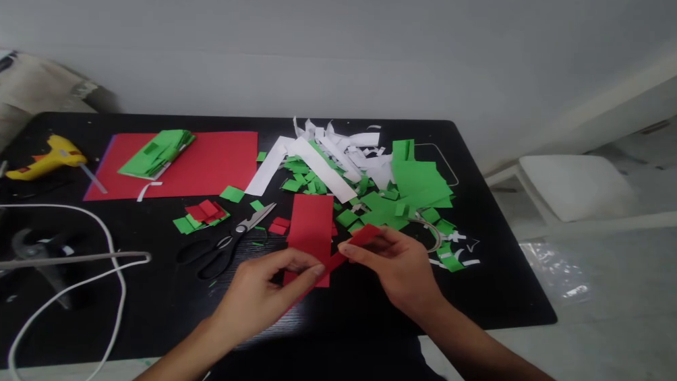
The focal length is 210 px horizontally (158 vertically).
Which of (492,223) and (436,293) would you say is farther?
(492,223)

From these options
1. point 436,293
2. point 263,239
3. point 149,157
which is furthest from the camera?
point 149,157

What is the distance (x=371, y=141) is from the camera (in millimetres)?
508

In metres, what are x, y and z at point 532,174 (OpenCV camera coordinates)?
(0.808, -0.087, 0.948)

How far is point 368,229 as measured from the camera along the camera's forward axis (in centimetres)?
25.0

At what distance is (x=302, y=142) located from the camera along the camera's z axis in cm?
45.1

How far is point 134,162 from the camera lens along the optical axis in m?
0.393

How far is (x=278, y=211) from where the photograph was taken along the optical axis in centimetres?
39.5

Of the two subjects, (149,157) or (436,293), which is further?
(149,157)

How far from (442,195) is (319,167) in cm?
26.1

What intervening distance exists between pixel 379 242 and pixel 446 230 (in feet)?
0.693

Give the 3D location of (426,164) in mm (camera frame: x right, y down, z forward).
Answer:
(187, -73, 477)

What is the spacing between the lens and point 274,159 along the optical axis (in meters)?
0.452

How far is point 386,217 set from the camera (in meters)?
0.407

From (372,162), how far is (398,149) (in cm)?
6.1

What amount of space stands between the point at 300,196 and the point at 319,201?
0.040 m

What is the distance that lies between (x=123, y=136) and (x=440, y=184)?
0.696m

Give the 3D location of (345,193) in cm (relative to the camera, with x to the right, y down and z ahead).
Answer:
(1.3, 0.7, 41.8)

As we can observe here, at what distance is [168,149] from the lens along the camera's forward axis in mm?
413

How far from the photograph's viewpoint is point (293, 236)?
361 millimetres

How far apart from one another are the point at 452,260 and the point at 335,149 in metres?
0.364

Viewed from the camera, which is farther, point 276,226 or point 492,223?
point 492,223

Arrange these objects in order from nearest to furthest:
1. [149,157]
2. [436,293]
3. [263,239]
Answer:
[436,293], [263,239], [149,157]
